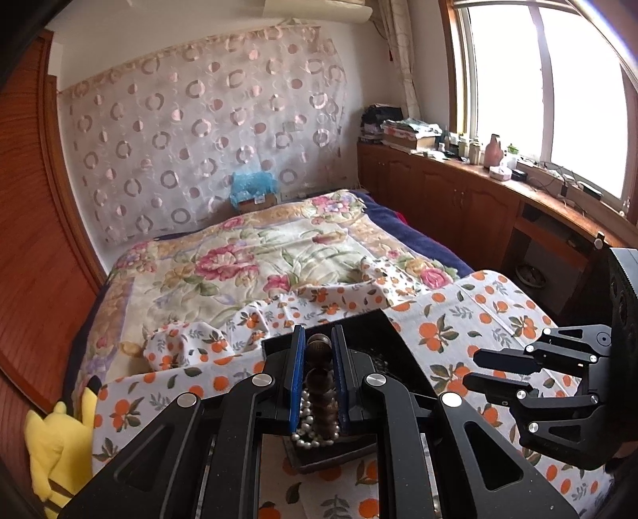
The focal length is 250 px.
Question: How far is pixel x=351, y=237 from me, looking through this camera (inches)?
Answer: About 41.3 inches.

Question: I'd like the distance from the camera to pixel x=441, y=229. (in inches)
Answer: About 57.2 inches.

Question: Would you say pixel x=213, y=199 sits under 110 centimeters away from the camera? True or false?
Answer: False.

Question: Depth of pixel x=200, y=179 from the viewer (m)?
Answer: About 1.635 meters.

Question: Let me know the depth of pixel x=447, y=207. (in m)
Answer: About 1.345 meters.

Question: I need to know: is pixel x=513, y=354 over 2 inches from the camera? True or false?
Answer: True.

